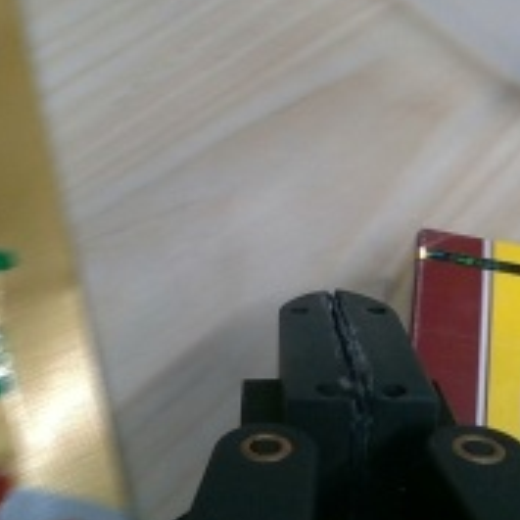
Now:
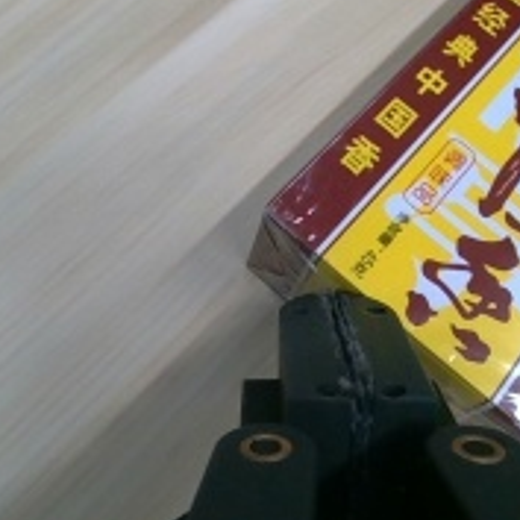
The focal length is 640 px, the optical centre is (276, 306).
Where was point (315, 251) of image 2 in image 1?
moved
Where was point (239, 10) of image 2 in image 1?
out of view
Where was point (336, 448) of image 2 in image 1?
on the gripper
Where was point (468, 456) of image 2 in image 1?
on the gripper
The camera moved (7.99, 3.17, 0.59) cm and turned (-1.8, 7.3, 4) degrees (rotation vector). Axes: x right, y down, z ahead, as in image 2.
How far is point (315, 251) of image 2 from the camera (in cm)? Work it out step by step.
Same point in image 1: it moved, so can't triangulate
Depth by eye ≈ 9.7 cm
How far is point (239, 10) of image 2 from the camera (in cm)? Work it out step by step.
Same point in image 1: out of view, so can't triangulate
Depth by eye ≈ 14.3 cm
